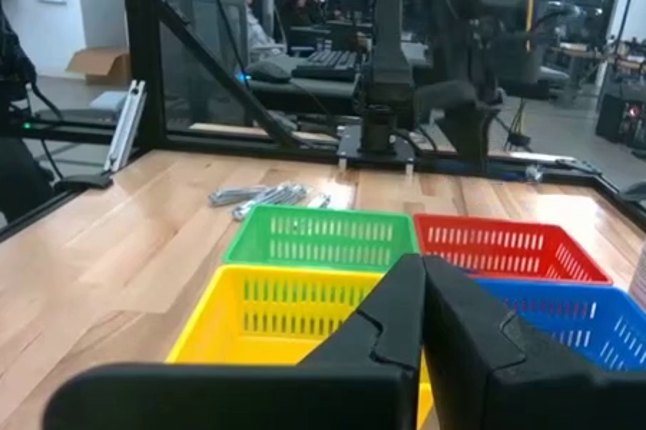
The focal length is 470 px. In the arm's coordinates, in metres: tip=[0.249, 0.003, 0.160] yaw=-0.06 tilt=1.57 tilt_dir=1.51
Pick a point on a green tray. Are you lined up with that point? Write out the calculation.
Green tray: pixel (291, 237)
Where the gripper would land if it went straight down: below the picture
Gap right in the picture ≈ -0.087 m
Gap up in the picture ≈ 0.309 m
Picture right, in the arm's axes = (cos(yaw), sin(yaw)) = (cos(-0.06), sin(-0.06)) = (0.998, -0.060)
Picture up, in the arm's axes = (-sin(yaw), cos(yaw)) = (0.060, 0.998)
Move = gap right × picture right + gap up × picture up = -0.087 × (0.998, -0.060) + 0.309 × (0.060, 0.998) = (-0.068, 0.314) m
Target = tip + move = (0.249, 0.003) + (-0.068, 0.314) = (0.181, 0.317) m
Length of the move = √((-0.068)² + 0.314²) = 0.321 m
Lined up (within 0.02 m)? 0.321 ≥ 0.02, so no
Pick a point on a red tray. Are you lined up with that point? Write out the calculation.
Red tray: pixel (500, 248)
Where the gripper would land if it went straight down: below the picture
Gap right in the picture ≈ 0.120 m
Gap up in the picture ≈ 0.320 m
Picture right, in the arm's axes = (cos(yaw), sin(yaw)) = (cos(-0.06), sin(-0.06)) = (0.998, -0.060)
Picture up, in the arm's axes = (-sin(yaw), cos(yaw)) = (0.060, 0.998)
Move = gap right × picture right + gap up × picture up = 0.120 × (0.998, -0.060) + 0.320 × (0.060, 0.998) = (0.139, 0.312) m
Target = tip + move = (0.249, 0.003) + (0.139, 0.312) = (0.388, 0.315) m
Length of the move = √(0.139² + 0.312²) = 0.342 m
Lined up (within 0.02 m)? 0.342 ≥ 0.02, so no
